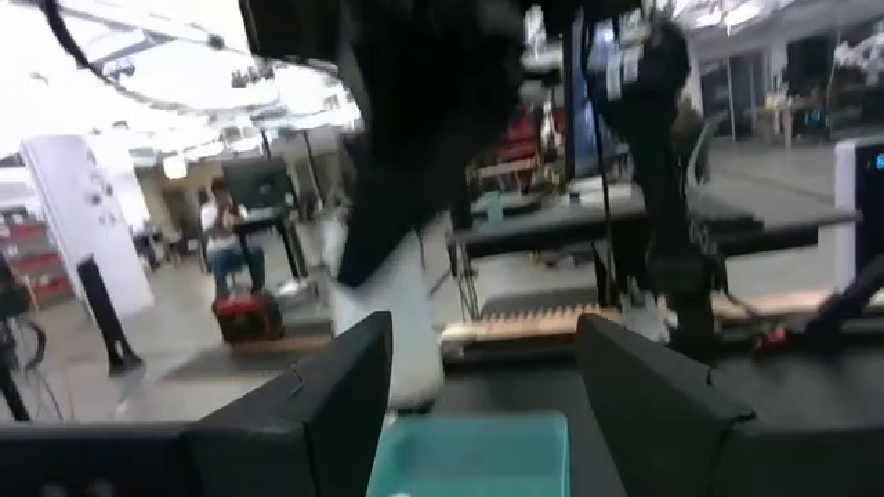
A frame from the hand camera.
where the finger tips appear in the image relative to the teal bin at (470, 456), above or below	above
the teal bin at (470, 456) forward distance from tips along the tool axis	10 in
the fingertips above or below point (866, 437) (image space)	above
